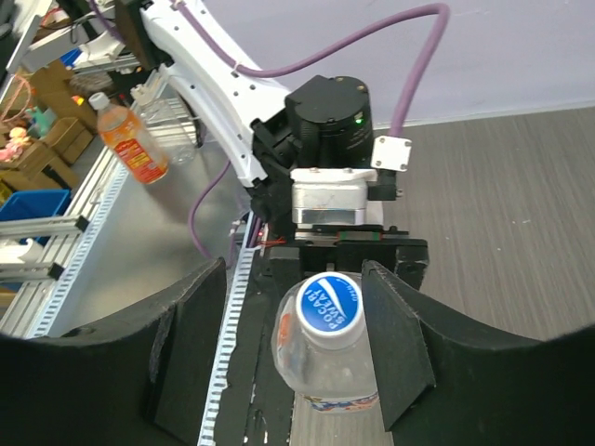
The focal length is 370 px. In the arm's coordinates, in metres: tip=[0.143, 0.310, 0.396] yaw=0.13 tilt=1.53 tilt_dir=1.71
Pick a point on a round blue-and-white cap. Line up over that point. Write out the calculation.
Round blue-and-white cap: at (329, 306)
Going straight down, the gripper lands at: (299, 284)
Gap right in the image ≈ 0.012 m
Gap up in the image ≈ -0.011 m
Image right, in the arm's axes = (cos(yaw), sin(yaw)) = (cos(0.13), sin(0.13)) = (0.992, 0.130)
Image up, in the arm's axes = (-sin(yaw), cos(yaw)) = (-0.130, 0.992)
Move = gap right × image right + gap up × image up = 0.012 × (0.992, 0.130) + (-0.011) × (-0.130, 0.992) = (0.013, -0.009) m
Target = tip + move = (0.143, 0.310) + (0.013, -0.009) = (0.156, 0.301) m
Length of the move = √(0.013² + (-0.009)²) = 0.016 m
Lined up before the move (within 0.02 m)? 0.016 < 0.02, so yes
